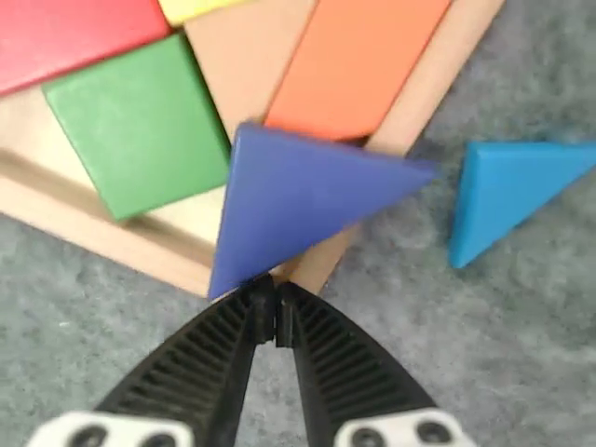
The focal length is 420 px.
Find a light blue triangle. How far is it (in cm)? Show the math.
Position in the image: (509, 179)
Edge pixels: (476, 142), (531, 214)
Size in the image = √((531 − 476)² + (214 − 142)²) = 91 px
True size ≈ 2.5 cm
Distance from the camera = focal length × true size ÷ size in the image = 420 × 2.5 ÷ 91 = 11.5 cm
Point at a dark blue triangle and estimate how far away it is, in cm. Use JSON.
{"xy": [296, 188], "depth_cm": 10.1}
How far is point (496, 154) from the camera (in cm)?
10.7
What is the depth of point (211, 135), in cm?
10.3
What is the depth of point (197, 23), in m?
0.095
